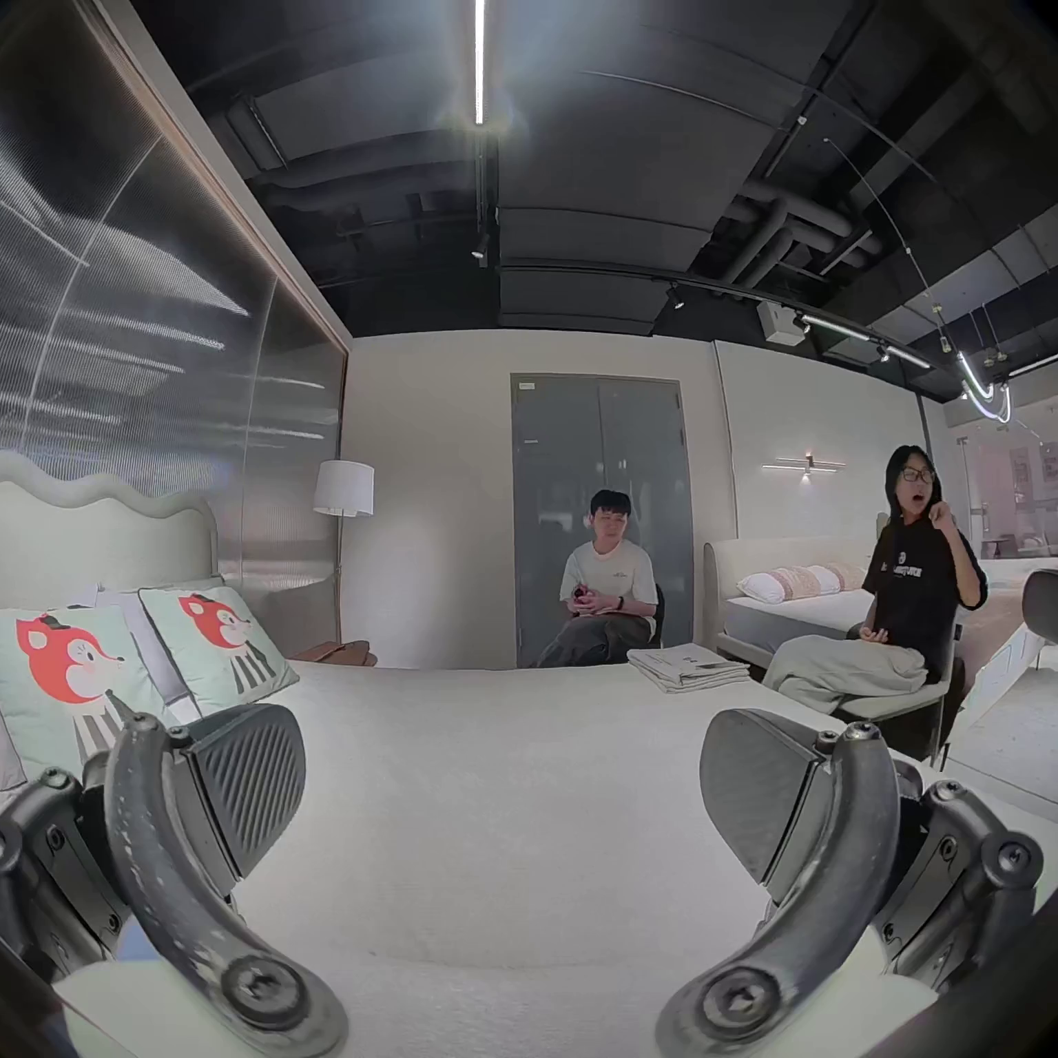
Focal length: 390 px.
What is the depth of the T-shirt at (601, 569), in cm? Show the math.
Actual size: about 46.2 cm
Opposite edges: (564, 568), (652, 572)
Apparent size = sqrt((652 - 564)^2 + (572 - 568)^2) = 88 px
Distance = focal length * actual size / apparent size = 390 * 46.2 / 88 = 204.8 cm
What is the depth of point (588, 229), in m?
1.85
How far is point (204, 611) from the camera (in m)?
0.87
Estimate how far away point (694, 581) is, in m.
2.92
